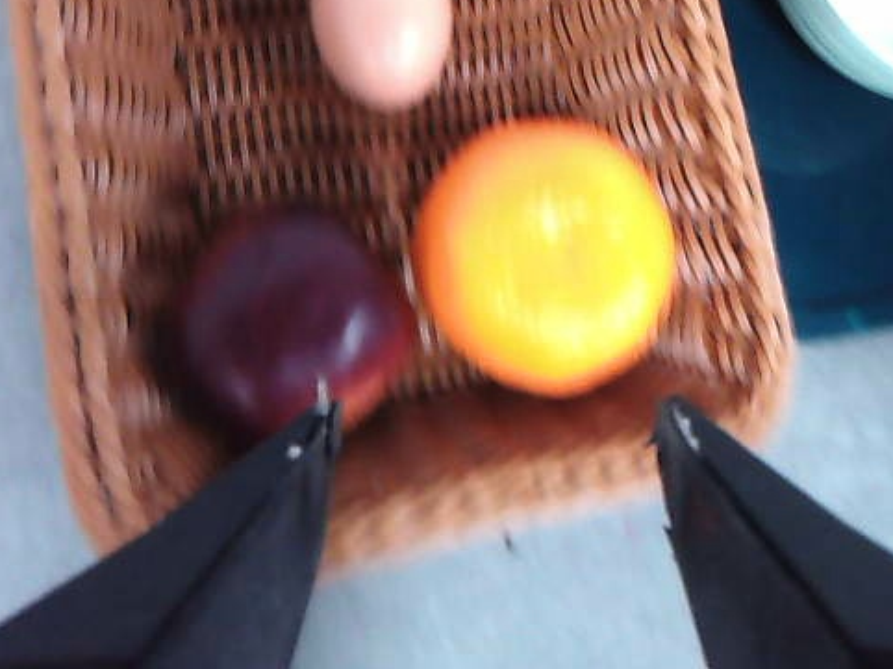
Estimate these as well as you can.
Estimate depth: the dark purple-red fruit at (288, 306). 21 centimetres.
To pick up the bright orange round fruit at (543, 241), how wide is it across? 8 centimetres.
Let's figure out how wide the dark purple-red fruit at (288, 306) is. 6 centimetres.
